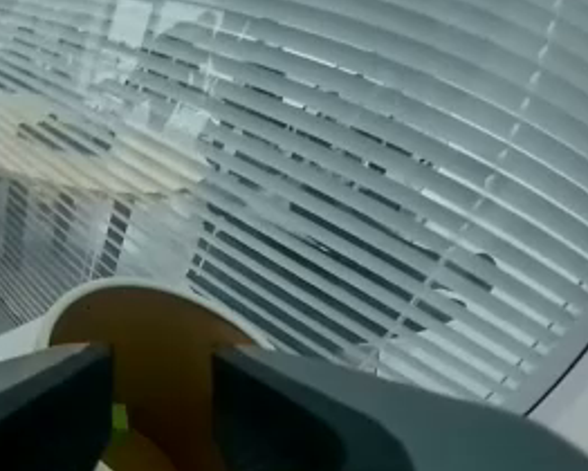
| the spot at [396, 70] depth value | 30 cm. |
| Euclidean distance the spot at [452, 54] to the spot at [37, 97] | 55 cm. |
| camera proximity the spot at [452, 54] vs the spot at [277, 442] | The spot at [277, 442]. |
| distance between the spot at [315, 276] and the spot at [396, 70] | 22 cm. |
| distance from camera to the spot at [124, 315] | 24 cm. |
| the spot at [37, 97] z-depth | 39 cm. |
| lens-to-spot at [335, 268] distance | 37 cm. |
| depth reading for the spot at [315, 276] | 38 cm. |
